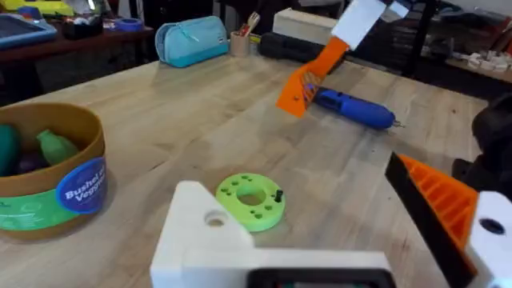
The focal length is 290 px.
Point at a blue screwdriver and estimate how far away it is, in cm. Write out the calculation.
Position in the image: (365, 112)
Edge pixels: (355, 121), (363, 100)
Span in pixels = sqrt((363 - 355)^2 + (121 - 100)^2) = 22 px
Actual span ≈ 4.3 cm
Distance = focal length * actual span / span in pixels = 290 * 4.3 / 22 = 56.7 cm
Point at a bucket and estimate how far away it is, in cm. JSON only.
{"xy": [52, 197], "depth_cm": 27.3}
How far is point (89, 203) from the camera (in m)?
0.31
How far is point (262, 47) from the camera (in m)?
0.84
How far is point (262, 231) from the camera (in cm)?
34.7
